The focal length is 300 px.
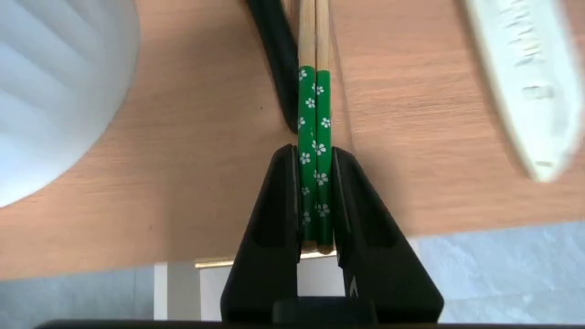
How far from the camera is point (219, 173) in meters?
0.151

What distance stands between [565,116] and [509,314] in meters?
0.843

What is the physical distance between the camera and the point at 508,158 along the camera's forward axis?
0.150 metres

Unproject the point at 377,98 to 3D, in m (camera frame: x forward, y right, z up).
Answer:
(0.159, 0.047, 0.035)

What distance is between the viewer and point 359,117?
157 mm

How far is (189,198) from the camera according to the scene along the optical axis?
0.147 m

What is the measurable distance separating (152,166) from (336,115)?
0.326 ft

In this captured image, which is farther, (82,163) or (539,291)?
(539,291)

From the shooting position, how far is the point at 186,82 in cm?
16.5

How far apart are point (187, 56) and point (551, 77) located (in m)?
0.197

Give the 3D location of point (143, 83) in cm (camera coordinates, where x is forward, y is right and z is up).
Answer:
(16.6, -8.2, 4.5)

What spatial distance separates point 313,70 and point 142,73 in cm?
10.1

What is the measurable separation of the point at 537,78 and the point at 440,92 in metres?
0.052

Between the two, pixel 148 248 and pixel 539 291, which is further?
pixel 539 291

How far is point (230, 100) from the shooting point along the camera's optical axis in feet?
0.529

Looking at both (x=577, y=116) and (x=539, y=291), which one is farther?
(x=539, y=291)

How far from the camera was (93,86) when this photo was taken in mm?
160

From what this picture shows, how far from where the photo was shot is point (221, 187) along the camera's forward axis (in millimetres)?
149

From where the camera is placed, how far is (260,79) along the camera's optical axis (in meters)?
0.164

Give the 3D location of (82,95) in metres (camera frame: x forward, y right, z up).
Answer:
(0.156, -0.110, 0.036)
